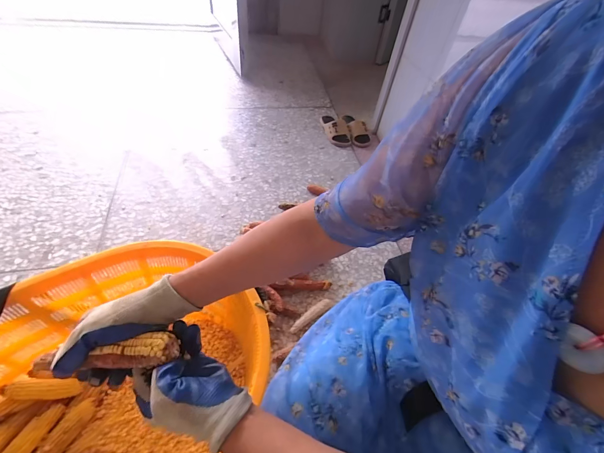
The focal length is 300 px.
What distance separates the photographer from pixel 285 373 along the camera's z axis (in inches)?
15.40

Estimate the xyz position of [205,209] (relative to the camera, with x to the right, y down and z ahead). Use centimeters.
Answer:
(-37.8, -6.8, 117.6)

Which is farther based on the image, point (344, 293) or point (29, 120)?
point (29, 120)

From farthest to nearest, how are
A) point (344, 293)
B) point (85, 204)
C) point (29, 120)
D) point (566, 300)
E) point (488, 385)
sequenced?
point (29, 120), point (85, 204), point (344, 293), point (488, 385), point (566, 300)

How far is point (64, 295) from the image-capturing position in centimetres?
62.9

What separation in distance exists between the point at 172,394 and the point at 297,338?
0.617m

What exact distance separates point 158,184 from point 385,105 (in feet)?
3.952

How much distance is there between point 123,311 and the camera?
0.337m

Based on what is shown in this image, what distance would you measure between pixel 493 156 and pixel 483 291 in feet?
0.300

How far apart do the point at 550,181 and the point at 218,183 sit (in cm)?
121.7

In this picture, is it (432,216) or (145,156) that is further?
(145,156)

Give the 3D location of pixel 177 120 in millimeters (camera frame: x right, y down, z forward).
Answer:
(-728, -619, 1756)

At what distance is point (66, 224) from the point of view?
1.084 m

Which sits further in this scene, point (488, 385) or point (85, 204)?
point (85, 204)

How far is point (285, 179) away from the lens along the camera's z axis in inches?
52.68

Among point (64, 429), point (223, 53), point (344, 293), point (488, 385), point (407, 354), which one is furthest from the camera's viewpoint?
point (223, 53)

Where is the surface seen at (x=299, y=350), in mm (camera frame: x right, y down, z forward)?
(-3, 180, 433)

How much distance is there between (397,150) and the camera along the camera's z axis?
24.2cm

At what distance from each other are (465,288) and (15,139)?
188.7 cm

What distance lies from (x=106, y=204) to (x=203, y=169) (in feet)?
1.308

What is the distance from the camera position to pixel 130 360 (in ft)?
1.119

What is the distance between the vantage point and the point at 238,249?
353 mm

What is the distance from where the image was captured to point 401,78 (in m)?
1.568
